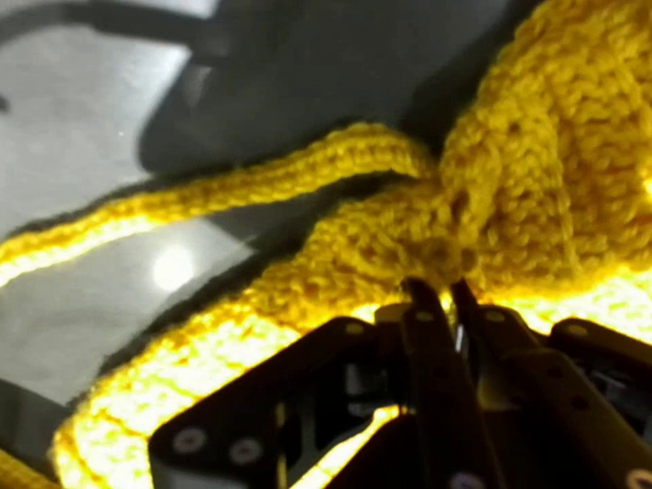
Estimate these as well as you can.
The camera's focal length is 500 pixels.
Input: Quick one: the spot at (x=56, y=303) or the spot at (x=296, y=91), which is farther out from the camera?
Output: From the camera's viewpoint, the farther of the spot at (x=296, y=91) and the spot at (x=56, y=303) is the spot at (x=56, y=303).
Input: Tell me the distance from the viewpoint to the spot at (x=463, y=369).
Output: The scene depth at the spot at (x=463, y=369) is 10 centimetres.
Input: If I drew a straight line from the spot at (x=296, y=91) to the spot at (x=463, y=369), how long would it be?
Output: The spot at (x=296, y=91) and the spot at (x=463, y=369) are 8 centimetres apart.
